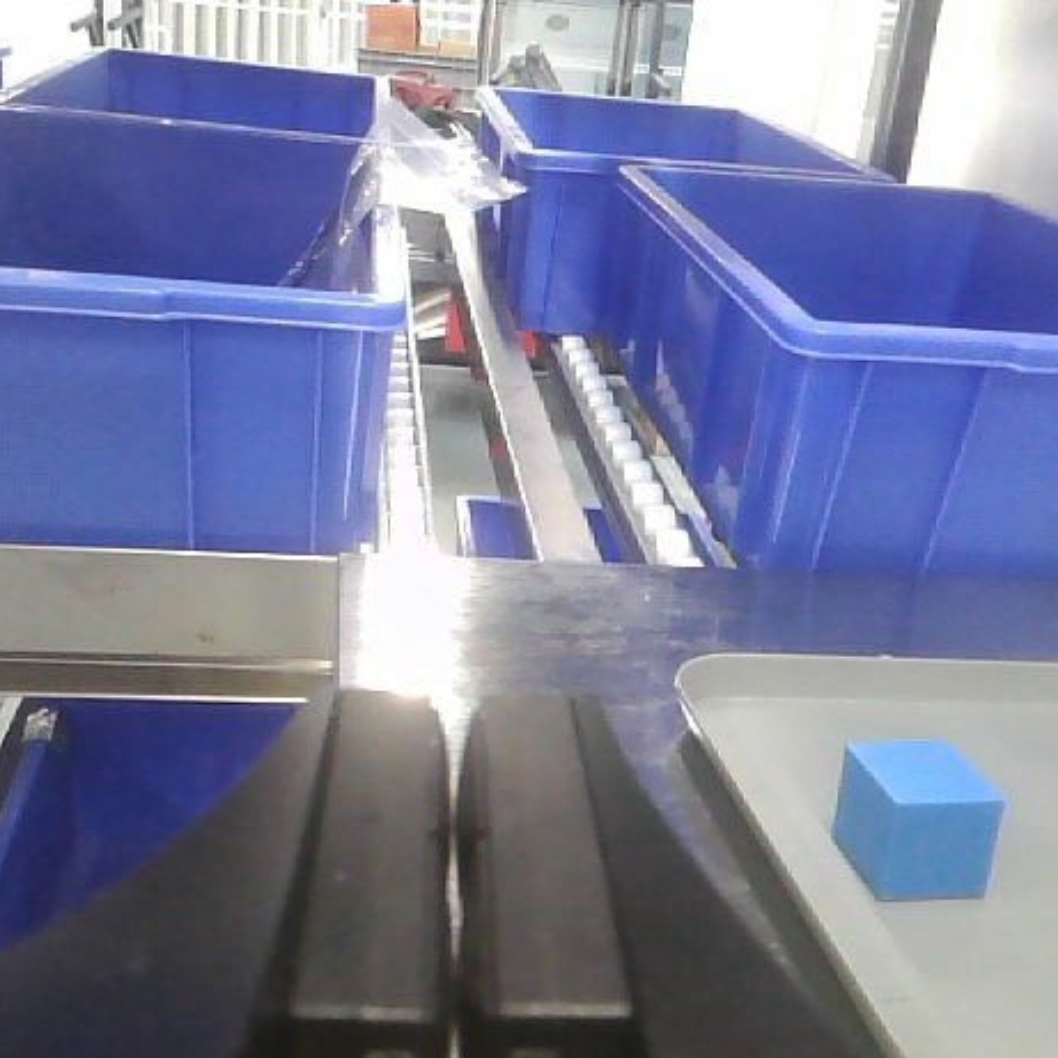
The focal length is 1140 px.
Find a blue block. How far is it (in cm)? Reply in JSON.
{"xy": [916, 815], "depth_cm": 34.7}
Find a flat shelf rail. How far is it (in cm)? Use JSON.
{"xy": [30, 618], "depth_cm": 62.5}
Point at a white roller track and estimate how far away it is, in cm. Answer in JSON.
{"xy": [636, 473], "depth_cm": 79.7}
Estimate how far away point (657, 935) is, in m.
0.082
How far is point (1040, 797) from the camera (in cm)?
43.4
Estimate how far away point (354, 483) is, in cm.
62.2
